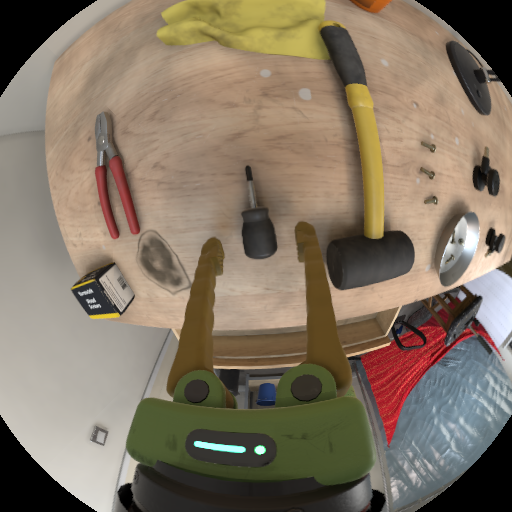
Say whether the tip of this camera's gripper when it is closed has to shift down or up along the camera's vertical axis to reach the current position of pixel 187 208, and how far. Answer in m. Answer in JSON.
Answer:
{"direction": "up", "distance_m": 0.039}

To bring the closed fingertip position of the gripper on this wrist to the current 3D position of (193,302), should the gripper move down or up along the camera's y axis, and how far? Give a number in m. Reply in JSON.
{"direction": "down", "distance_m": 0.040}

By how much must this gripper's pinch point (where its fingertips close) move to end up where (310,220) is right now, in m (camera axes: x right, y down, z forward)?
(0.058, -0.025, 0.018)

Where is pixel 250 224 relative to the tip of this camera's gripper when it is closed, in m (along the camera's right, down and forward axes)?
(-0.008, -0.016, -0.004)

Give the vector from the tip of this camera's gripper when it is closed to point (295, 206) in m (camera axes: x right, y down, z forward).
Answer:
(0.040, -0.039, 0.012)

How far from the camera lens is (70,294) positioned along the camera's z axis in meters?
0.413

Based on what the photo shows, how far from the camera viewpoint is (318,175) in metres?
0.168

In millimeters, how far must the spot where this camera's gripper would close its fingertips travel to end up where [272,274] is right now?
66

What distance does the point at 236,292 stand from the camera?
0.239 meters

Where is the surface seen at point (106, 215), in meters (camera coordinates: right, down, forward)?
(-0.194, -0.053, 0.175)

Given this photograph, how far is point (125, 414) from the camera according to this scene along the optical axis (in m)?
0.471

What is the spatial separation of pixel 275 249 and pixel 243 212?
0.048 metres

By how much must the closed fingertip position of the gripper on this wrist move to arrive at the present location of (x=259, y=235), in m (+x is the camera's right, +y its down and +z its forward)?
(0.001, -0.005, -0.005)

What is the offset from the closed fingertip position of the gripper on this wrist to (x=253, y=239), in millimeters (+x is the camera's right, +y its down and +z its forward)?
(-5, -2, -2)

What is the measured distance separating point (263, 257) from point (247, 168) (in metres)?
0.088

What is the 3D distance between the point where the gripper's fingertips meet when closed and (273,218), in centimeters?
3.6

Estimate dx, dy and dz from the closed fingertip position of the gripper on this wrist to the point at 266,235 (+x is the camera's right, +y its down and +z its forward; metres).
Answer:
(0.007, -0.005, -0.004)

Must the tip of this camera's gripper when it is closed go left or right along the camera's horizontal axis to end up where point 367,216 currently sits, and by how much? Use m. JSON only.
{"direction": "right", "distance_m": 0.111}

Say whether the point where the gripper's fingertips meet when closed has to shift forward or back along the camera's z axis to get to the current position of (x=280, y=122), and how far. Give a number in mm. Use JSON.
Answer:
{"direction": "back", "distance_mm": 29}

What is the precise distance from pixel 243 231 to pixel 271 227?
27 mm
